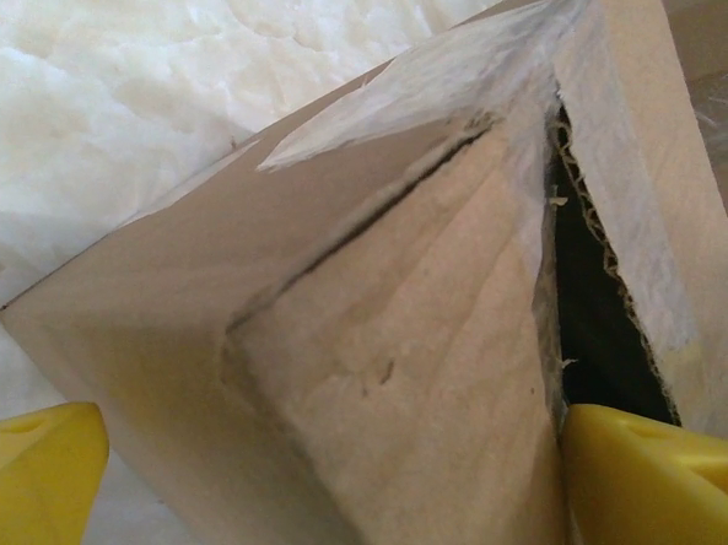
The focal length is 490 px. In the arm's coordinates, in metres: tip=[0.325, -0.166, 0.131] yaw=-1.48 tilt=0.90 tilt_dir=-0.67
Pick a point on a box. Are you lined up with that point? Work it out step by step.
Box: pixel (333, 409)
Going straight down, the gripper lands at: (331, 430)
Offset right in the picture ≈ -0.026 m
Offset up in the picture ≈ 0.010 m
Picture right, in the arm's axes = (cos(yaw), sin(yaw)) = (cos(-1.48), sin(-1.48)) = (0.091, -0.996)
Picture up, in the arm's axes = (-sin(yaw), cos(yaw)) = (0.996, 0.091)
Move = offset right × picture right + offset up × picture up = -0.026 × (0.091, -0.996) + 0.010 × (0.996, 0.091) = (0.008, 0.027) m
Goal = tip + move = (0.325, -0.166) + (0.008, 0.027) = (0.333, -0.139) m
Length of the move = √(0.008² + 0.027²) = 0.028 m
Lined up (within 0.02 m)? 0.028 ≥ 0.02, so no
